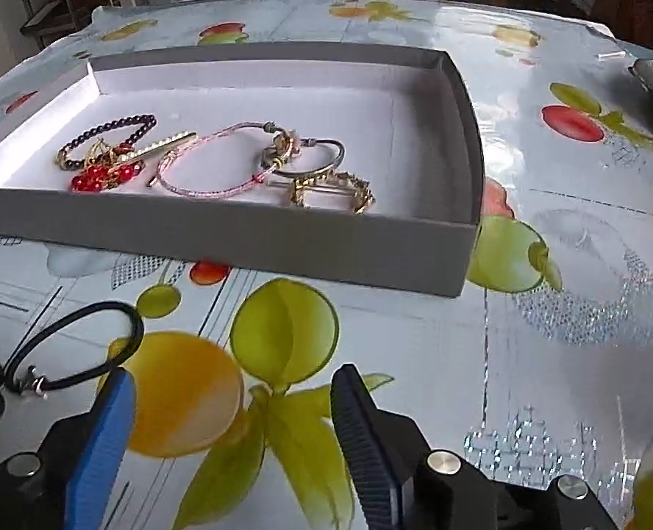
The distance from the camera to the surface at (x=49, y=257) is 8 in.
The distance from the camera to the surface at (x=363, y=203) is 8 in.
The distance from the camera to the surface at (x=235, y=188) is 9 in.
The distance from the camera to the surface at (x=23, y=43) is 77 in.
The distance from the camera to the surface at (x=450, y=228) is 6 in.
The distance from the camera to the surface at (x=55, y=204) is 7 in.
